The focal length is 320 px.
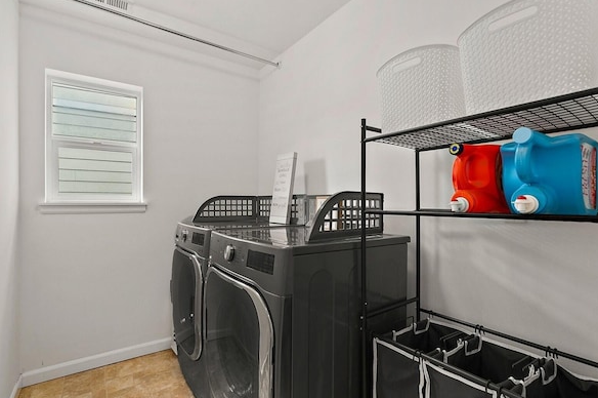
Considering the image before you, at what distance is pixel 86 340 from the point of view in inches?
91.7

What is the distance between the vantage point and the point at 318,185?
2.37 m

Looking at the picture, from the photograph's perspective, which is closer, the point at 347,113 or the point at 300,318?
the point at 300,318

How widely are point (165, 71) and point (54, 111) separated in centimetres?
88

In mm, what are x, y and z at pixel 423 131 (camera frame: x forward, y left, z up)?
(1180, -456, 245)

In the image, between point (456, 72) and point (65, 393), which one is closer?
point (456, 72)

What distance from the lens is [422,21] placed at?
170 cm

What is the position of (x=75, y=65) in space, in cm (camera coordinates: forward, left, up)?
(232, 164, 98)

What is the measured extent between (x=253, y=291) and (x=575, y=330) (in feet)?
3.90

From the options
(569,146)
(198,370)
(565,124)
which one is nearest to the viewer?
(569,146)

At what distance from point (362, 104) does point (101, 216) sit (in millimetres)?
2094

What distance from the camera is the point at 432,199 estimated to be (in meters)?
1.63

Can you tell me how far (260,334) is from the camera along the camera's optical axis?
1.20m

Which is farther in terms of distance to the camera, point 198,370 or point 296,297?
point 198,370

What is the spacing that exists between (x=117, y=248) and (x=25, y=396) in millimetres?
1058

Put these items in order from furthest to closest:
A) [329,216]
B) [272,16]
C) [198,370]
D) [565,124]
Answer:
[272,16], [198,370], [329,216], [565,124]

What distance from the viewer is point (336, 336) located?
1292mm

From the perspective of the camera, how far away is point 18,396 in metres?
1.98

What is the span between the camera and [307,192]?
2.51 meters

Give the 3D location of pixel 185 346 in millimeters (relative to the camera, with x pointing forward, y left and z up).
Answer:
(2009, 730, -949)

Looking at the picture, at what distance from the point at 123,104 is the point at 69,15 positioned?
657 millimetres

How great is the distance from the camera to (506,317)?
4.42 ft

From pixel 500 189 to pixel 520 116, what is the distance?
243mm
